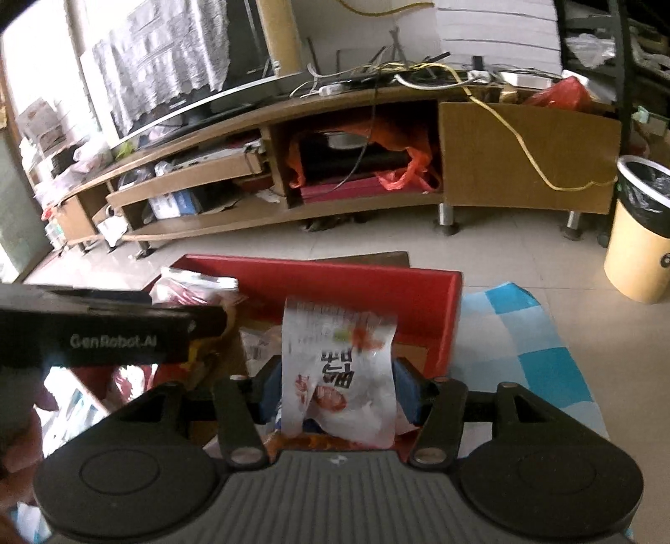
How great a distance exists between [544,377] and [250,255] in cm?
83.3

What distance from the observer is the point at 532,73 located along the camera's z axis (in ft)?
1.68

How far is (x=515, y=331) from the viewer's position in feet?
0.75

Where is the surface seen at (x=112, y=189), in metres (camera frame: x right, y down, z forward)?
(-0.817, -0.368, 0.879)

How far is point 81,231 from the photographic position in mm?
1169

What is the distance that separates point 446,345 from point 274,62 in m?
0.88

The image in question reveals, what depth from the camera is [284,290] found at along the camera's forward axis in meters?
0.27

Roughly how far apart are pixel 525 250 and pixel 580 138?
1.062ft

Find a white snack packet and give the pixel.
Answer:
(339,368)

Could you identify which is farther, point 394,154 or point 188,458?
point 394,154

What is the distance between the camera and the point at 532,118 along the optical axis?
45.2cm

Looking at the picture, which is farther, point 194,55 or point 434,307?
point 194,55

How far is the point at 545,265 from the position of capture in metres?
0.63

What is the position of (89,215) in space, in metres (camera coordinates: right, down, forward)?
(-1.164, -0.355, 1.096)

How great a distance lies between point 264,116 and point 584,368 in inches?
33.38

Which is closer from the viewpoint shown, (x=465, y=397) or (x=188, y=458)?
(x=188, y=458)

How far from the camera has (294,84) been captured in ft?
2.93

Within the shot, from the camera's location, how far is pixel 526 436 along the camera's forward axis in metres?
0.06

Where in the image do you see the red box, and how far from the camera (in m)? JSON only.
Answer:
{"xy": [335, 272], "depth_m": 0.239}
